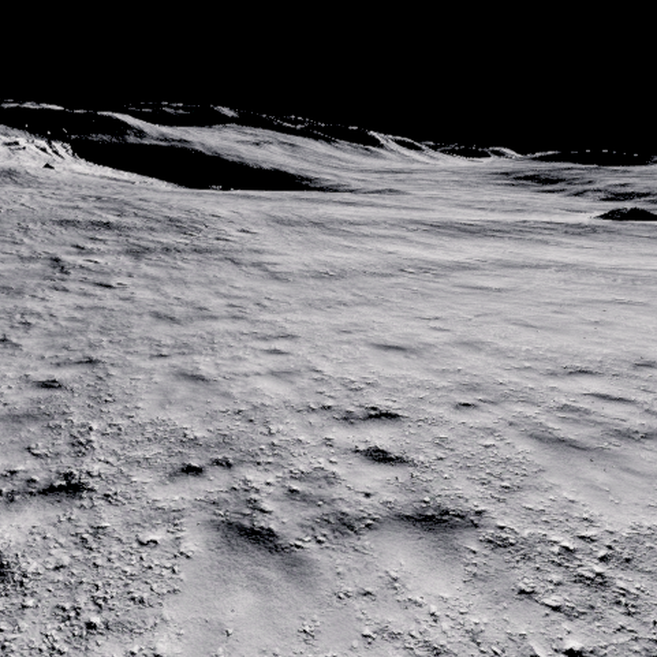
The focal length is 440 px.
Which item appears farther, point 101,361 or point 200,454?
point 101,361

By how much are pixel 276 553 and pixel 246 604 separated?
1.79ft

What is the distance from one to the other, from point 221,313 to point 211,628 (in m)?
9.25

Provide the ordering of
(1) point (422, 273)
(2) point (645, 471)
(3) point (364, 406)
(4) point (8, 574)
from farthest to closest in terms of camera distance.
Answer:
1. (1) point (422, 273)
2. (3) point (364, 406)
3. (2) point (645, 471)
4. (4) point (8, 574)

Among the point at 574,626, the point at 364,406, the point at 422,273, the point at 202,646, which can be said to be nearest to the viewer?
the point at 202,646

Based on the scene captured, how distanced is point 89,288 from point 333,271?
9.05m

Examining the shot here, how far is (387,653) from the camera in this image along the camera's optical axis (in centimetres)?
309

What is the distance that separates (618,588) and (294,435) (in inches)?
145

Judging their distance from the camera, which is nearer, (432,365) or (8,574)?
(8,574)

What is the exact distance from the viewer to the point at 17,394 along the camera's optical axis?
705 cm

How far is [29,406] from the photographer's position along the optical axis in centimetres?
665

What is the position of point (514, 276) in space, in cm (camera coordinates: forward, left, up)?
(1821, -757, 212)

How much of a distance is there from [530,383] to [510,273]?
12.5 m

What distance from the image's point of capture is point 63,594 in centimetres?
350

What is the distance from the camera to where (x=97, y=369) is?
8027 millimetres

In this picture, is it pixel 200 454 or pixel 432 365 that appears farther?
pixel 432 365

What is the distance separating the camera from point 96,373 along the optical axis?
7.85m

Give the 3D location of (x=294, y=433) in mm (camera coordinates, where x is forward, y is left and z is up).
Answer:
(5940, 475, -1435)

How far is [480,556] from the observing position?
12.9 ft

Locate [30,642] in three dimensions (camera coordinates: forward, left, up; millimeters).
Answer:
(3118, 2190, -2307)

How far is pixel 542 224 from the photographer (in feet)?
130

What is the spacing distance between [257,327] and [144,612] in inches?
303

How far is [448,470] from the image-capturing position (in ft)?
16.9
